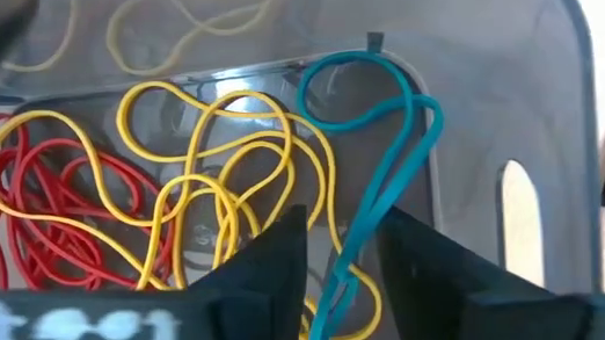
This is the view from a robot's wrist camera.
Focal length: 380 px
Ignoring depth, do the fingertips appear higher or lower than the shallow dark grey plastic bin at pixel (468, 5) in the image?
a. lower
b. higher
a
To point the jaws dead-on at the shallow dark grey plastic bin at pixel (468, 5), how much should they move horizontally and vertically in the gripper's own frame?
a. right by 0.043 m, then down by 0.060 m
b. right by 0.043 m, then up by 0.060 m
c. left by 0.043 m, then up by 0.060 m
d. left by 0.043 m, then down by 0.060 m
b
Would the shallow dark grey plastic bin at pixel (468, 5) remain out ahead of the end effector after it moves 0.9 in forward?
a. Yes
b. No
a
